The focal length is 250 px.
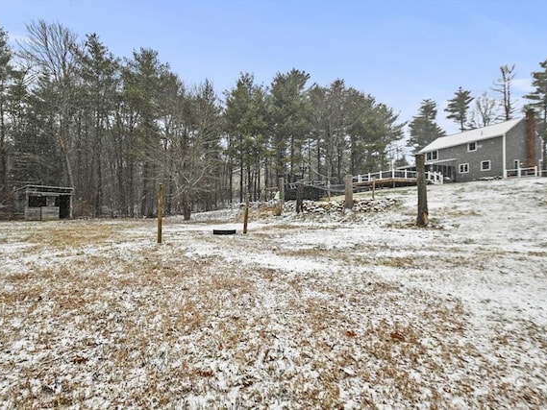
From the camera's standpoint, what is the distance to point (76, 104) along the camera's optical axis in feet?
59.2

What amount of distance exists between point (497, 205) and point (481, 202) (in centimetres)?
78

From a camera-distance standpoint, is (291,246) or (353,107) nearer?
(291,246)

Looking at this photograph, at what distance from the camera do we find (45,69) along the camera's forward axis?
53.3 ft

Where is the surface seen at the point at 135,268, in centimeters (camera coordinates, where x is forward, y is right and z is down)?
(426, -242, 111)

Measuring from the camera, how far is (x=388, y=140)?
27.8 meters

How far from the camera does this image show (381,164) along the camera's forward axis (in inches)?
1141

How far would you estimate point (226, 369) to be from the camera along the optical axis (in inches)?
76.1

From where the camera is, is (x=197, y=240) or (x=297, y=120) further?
(x=297, y=120)

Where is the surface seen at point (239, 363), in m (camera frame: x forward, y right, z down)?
(2.01, -0.28, 1.29)

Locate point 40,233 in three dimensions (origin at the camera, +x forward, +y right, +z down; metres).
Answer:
(8.32, -8.03, 0.99)

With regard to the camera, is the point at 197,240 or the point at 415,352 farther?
the point at 197,240

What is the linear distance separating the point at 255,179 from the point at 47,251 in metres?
20.5

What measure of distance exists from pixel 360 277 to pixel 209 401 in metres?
2.94

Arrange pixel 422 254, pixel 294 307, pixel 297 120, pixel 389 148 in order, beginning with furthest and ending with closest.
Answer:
pixel 389 148, pixel 297 120, pixel 422 254, pixel 294 307

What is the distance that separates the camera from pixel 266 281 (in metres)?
3.71

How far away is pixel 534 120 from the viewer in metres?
20.2

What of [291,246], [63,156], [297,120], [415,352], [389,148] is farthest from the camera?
[389,148]

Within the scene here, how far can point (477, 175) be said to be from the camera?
21.5 meters

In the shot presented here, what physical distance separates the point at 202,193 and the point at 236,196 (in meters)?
13.0

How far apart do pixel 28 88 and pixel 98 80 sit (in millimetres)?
4448

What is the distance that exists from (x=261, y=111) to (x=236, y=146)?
13.9 ft

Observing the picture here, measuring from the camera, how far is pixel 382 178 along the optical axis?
20234 mm
